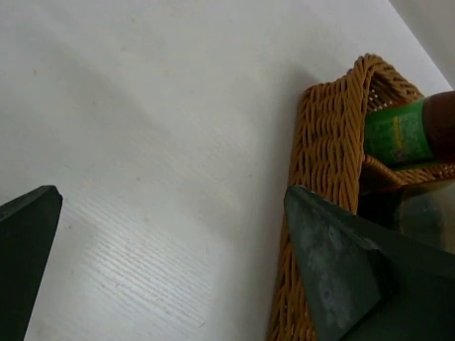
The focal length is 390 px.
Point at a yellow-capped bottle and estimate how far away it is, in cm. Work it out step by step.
Position in the image: (398, 131)
Edge pixels: (432, 95), (441, 162)
Apparent span = √((441 − 432)² + (162 − 95)²) = 68 px
Real span ≈ 4.8 cm
Depth = focal length × real span / apparent span = 390 × 4.8 / 68 = 27.5 cm
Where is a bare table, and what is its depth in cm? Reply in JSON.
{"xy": [121, 57], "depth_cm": 25.2}
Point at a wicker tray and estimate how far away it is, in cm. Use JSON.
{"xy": [323, 137], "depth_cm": 30.1}
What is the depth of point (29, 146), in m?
0.21
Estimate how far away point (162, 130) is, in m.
0.26
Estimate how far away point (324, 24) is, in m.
0.40
